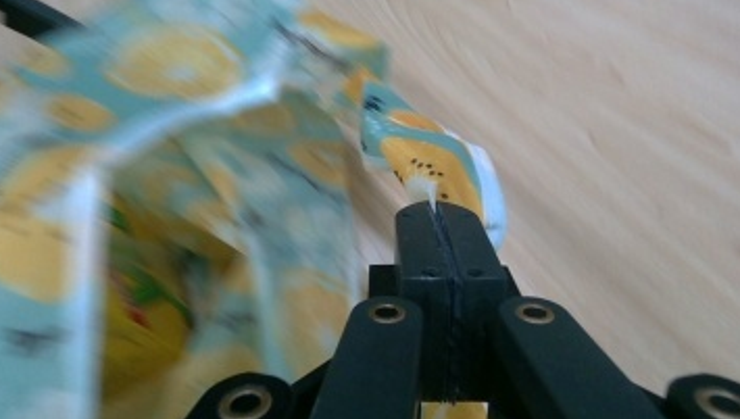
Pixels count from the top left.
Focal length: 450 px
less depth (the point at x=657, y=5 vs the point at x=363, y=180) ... The point at x=363, y=180.
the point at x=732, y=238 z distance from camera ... 213 millimetres.
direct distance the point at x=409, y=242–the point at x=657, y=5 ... 335 millimetres.
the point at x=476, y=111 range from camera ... 277 millimetres.
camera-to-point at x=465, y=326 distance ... 82 millimetres.
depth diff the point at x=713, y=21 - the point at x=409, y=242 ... 204 millimetres.
